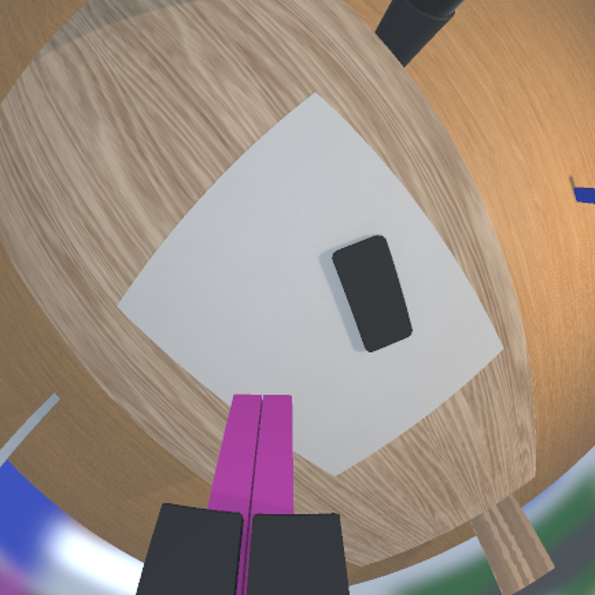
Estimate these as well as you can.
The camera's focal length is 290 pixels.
How far apart sideways are the gripper tips and the phone seen at 373,292, and in what direction?
A) 119 mm to the right
B) 119 mm to the left
A)
Suppose you drive the end effector forward by 580 mm. Would you still come up short of the phone seen at 373,292?
A) No
B) Yes
A)
Where is point 203,161 relative to my fingertips, in my own frame?
A) 97 mm to the right, 129 mm down, 276 mm forward
B) 97 mm to the left, 129 mm down, 276 mm forward
C) 97 mm to the right, 129 mm up, 276 mm forward
D) 97 mm to the left, 129 mm up, 276 mm forward
D)
Work out how far point 381,344 is from the camera's viewpoint.
A) 148 mm
B) 91 mm
C) 392 mm
D) 241 mm
C)
Give the along-axis distance from the fingertip plane to point 436,294.
A) 267 mm
B) 134 mm
A)
Which way must you shift to be aligned with point 381,344: left or right?
A) left
B) right
B)
Lateral offset, tool tip to point 436,294?
A) 219 mm to the left
B) 219 mm to the right
B)
